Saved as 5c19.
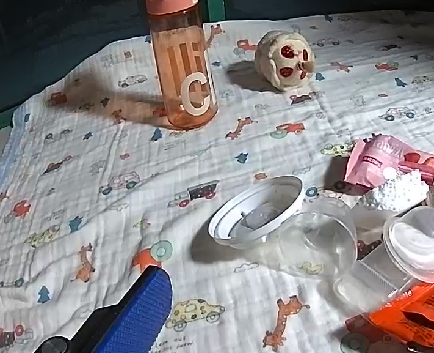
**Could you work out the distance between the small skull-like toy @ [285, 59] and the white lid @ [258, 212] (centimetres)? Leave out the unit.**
25.3

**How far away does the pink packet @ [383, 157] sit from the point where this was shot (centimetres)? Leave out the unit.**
35.8

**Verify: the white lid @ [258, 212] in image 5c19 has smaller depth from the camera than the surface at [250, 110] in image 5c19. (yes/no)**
yes

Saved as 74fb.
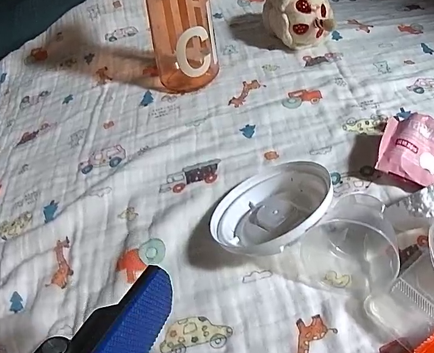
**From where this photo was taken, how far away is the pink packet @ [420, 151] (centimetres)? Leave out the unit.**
28.6

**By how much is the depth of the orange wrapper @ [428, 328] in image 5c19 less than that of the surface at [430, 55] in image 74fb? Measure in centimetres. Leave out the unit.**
21.3

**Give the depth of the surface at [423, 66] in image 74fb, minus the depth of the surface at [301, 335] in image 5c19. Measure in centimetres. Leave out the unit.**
14.6

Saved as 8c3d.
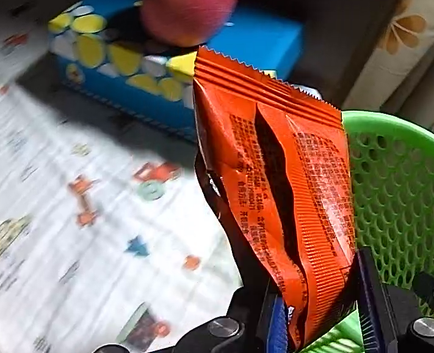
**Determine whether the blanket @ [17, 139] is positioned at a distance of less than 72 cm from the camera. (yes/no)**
yes

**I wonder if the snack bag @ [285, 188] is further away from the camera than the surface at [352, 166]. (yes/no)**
no

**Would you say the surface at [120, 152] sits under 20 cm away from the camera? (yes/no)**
no

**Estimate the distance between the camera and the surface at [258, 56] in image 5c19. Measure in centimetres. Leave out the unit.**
54.6

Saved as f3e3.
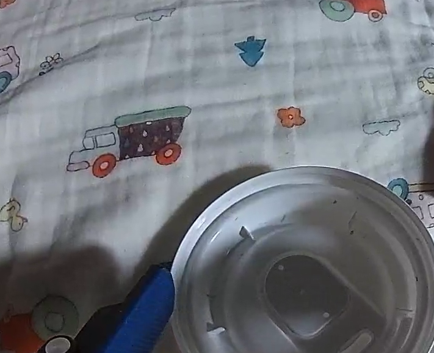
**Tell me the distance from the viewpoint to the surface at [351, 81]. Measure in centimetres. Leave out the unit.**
17.9

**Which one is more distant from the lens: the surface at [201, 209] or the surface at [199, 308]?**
surface at [201, 209]

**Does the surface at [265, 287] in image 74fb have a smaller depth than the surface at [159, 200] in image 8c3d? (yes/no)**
yes

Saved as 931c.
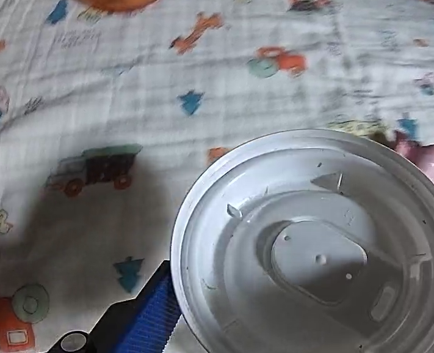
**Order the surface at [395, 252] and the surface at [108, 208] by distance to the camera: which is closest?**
surface at [395, 252]

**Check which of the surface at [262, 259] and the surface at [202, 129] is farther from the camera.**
surface at [202, 129]

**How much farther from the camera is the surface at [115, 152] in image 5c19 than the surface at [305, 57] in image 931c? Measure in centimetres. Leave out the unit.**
23.0

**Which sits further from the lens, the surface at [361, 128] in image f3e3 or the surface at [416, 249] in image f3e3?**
surface at [361, 128] in image f3e3

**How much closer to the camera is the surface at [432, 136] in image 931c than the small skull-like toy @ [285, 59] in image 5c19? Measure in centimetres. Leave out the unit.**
25.1

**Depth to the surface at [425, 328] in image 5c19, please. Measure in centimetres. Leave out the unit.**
21.0

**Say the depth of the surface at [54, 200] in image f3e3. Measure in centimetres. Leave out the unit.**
15.5

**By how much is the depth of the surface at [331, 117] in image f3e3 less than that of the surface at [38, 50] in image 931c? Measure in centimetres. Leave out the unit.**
6.9

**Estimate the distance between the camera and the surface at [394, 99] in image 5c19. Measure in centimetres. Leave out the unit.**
48.5

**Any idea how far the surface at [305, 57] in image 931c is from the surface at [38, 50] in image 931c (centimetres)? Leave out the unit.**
20.2

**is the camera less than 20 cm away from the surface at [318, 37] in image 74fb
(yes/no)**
no

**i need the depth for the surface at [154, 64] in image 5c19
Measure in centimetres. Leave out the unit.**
66.8

